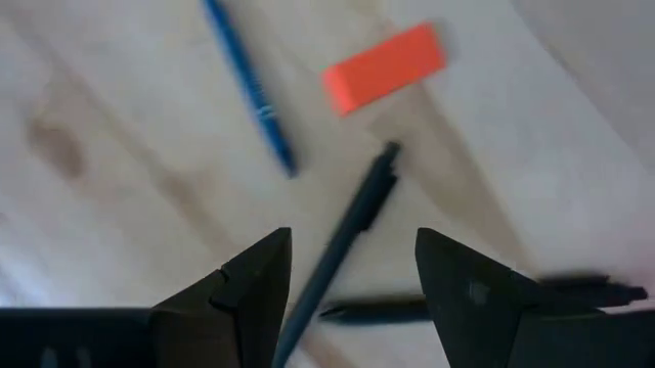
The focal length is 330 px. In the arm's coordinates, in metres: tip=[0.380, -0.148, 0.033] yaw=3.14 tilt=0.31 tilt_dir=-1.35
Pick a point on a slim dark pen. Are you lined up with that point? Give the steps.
Slim dark pen: pixel (343, 240)
Going straight down, the gripper lands at: (358, 224)
Offset right in the image ≈ -0.007 m
Offset up in the image ≈ -0.007 m
Image right, in the arm's axes = (cos(yaw), sin(yaw)) = (cos(3.14), sin(3.14)) = (-1.000, 0.002)
Image up, in the arm's axes = (-sin(yaw), cos(yaw)) = (-0.002, -1.000)
Move = offset right * image right + offset up * image up = -0.007 * (-1.000, 0.002) + (-0.007) * (-0.002, -1.000) = (0.007, 0.007) m
Goal = tip + move = (0.380, -0.148) + (0.007, 0.007) = (0.387, -0.141) m
Length of the move = sqrt(0.007^2 + 0.007^2) = 0.010 m
Lined up (within 0.02 m)? 0.010 < 0.02, so yes
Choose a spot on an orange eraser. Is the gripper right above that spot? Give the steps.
Orange eraser: pixel (386, 67)
Going straight down, the gripper lands at: (358, 224)
Offset right in the image ≈ 0.013 m
Offset up in the image ≈ 0.070 m
Image right, in the arm's axes = (cos(yaw), sin(yaw)) = (cos(3.14), sin(3.14)) = (-1.000, 0.002)
Image up, in the arm's axes = (-sin(yaw), cos(yaw)) = (-0.002, -1.000)
Move = offset right * image right + offset up * image up = 0.013 * (-1.000, 0.002) + 0.070 * (-0.002, -1.000) = (-0.013, -0.070) m
Goal = tip + move = (0.380, -0.148) + (-0.013, -0.070) = (0.367, -0.218) m
Length of the move = sqrt((-0.013)^2 + (-0.070)^2) = 0.071 m
Lined up (within 0.02 m)? 0.071 >= 0.02, so no
